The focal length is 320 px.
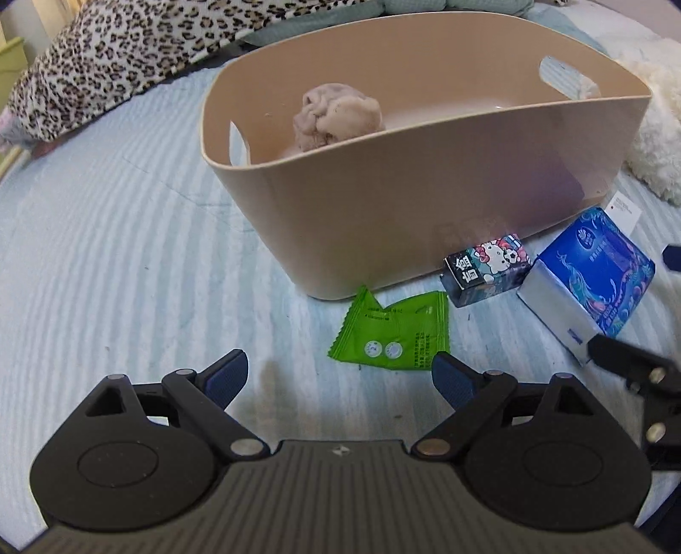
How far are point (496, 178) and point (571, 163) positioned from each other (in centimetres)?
5.6

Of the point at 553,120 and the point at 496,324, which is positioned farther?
the point at 496,324

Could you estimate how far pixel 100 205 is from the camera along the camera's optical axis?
0.965 feet

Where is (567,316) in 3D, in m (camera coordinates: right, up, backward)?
(0.123, -0.021, -0.140)

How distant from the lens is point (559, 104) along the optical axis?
3.66 inches

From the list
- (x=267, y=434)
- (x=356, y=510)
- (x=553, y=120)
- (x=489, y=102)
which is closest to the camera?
(x=356, y=510)

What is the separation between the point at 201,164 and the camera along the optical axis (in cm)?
29.2

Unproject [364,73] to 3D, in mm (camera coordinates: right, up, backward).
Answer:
(21, 186, -248)

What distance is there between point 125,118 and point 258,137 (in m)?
0.435

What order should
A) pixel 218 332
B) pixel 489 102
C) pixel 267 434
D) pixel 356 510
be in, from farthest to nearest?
pixel 489 102
pixel 218 332
pixel 267 434
pixel 356 510

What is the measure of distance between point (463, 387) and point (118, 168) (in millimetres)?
455

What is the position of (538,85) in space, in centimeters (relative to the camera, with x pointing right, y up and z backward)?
(19.4, 19.0, -22.8)

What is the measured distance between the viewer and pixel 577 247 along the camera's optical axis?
0.488 ft

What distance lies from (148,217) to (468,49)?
14.02 inches

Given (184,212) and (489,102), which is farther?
(489,102)

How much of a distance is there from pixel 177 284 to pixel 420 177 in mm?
189

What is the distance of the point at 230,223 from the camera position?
0.787 feet

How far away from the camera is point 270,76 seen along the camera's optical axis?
8.91 inches

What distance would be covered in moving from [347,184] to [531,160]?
8.8 centimetres

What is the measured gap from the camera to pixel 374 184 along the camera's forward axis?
114 mm

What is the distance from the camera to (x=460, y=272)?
0.165 meters

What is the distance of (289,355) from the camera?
0.588 feet

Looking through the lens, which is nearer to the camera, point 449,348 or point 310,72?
point 449,348
